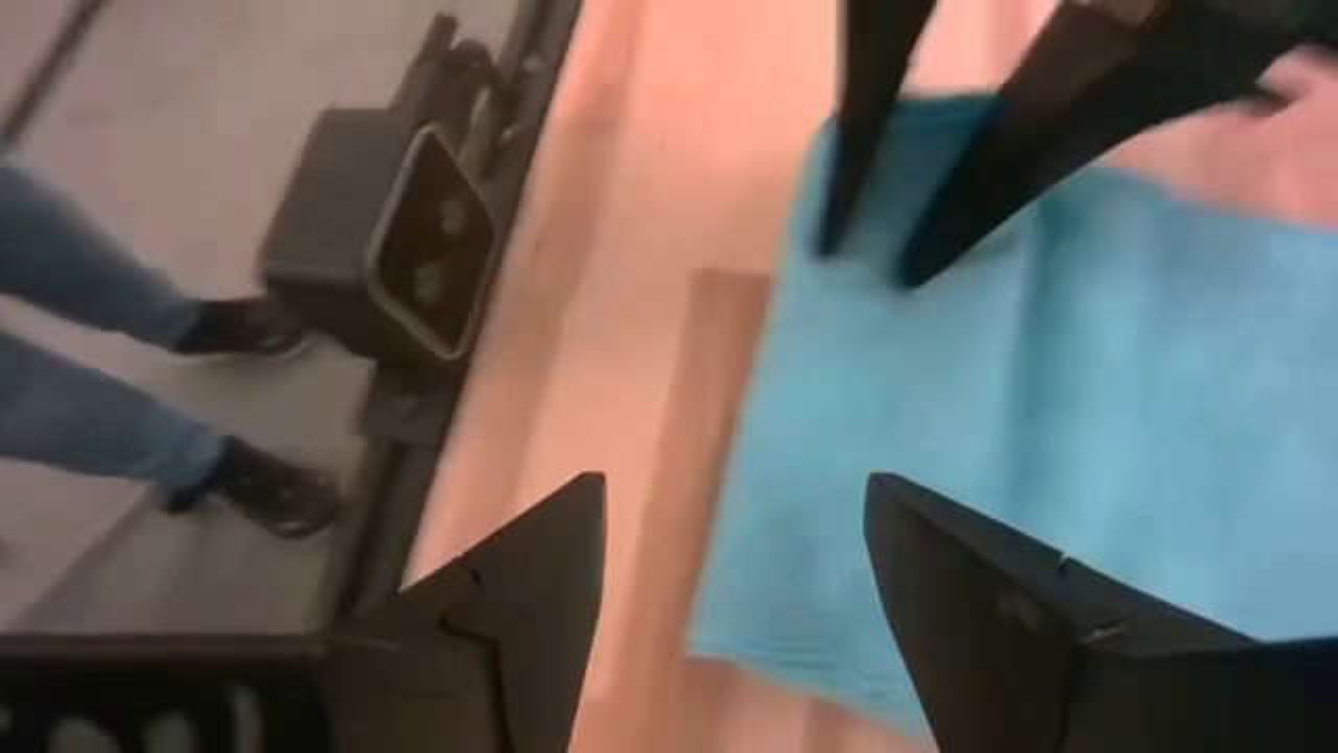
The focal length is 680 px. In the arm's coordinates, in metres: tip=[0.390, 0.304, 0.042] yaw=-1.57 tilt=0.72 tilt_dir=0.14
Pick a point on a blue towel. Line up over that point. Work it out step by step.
Blue towel: at (1090, 385)
Where the gripper would land: (741, 534)
Error right in the image ≈ 0.083 m
Error up in the image ≈ 0.033 m
Image right, in the arm's axes = (cos(yaw), sin(yaw)) = (cos(-1.57), sin(-1.57)) = (0.001, -1.000)
Image up, in the arm's axes = (-sin(yaw), cos(yaw)) = (1.000, 0.001)
Move = error right × image right + error up × image up = 0.083 × (0.001, -1.000) + 0.033 × (1.000, 0.001) = (0.033, -0.083) m
Target = tip + move = (0.390, 0.304) + (0.033, -0.083) = (0.423, 0.221) m
Distance to move = √(0.033² + (-0.083)²) = 0.089 m
Lined up before moving (within 0.02 m)? 0.089 ≥ 0.02, so no
